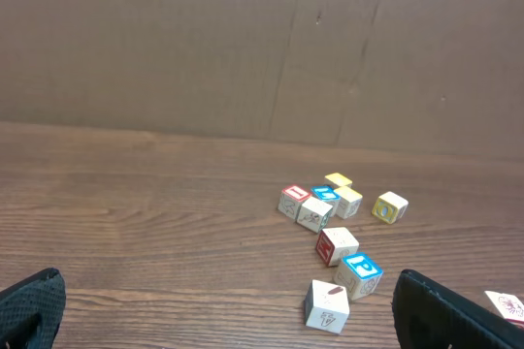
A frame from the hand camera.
Input: How far is the blue-topped block at (359, 274) from the end effector fingertips? (in mm)
Output: 247 millimeters
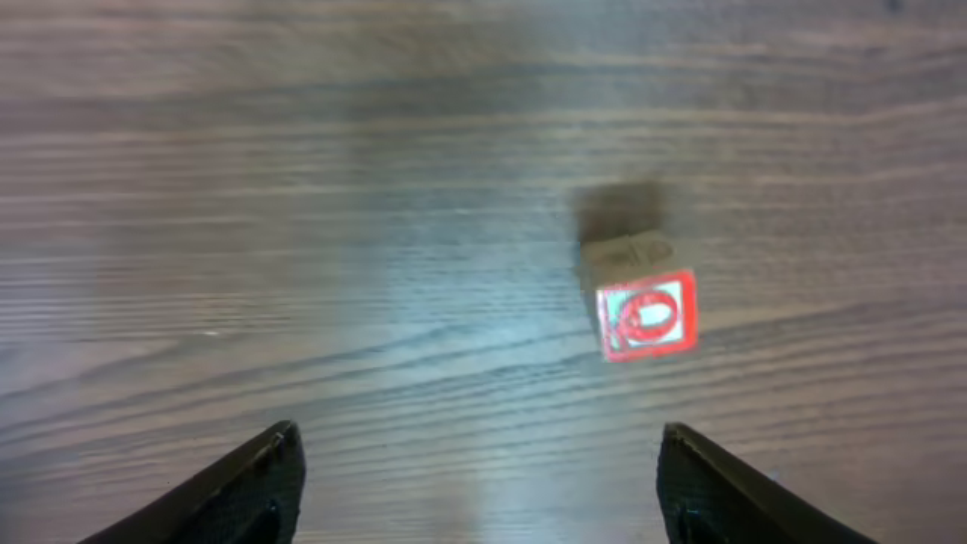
Input: How far is the lone block at (647, 309) from the end effector fingertips? (in mm)
Output: 80 millimeters
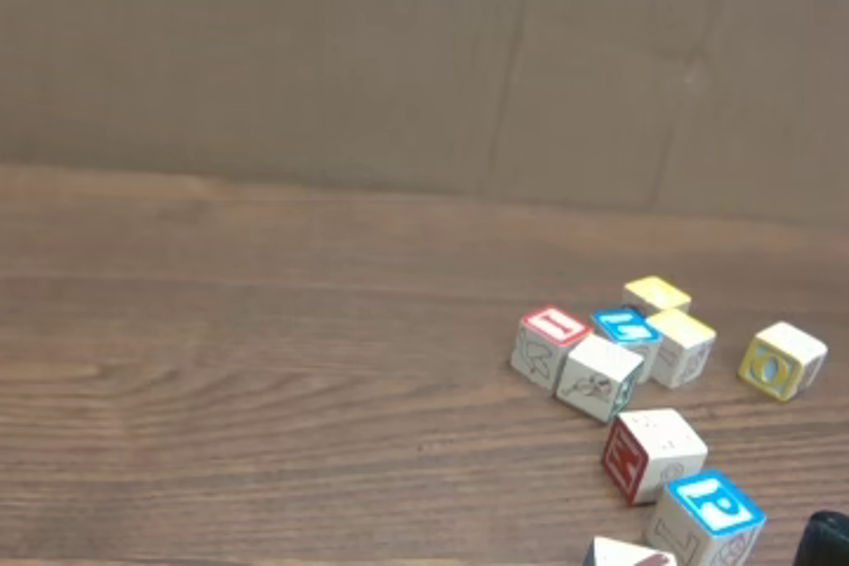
Input: How far is the teal-blue-topped block at (706, 524) from the end effector fingertips? (in mm)
Output: 246 millimeters
